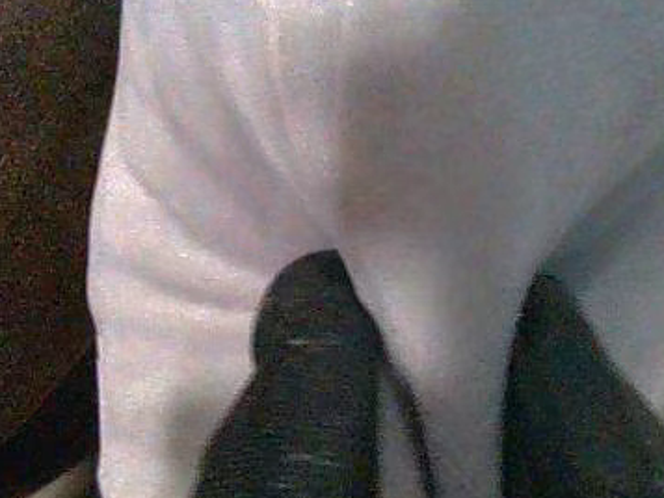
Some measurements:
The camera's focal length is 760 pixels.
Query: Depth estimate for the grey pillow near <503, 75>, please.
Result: ~68mm.
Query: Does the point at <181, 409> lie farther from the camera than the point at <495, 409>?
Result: Yes.
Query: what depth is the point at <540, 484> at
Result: ~64mm.
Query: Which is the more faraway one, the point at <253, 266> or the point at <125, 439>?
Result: The point at <125, 439>.
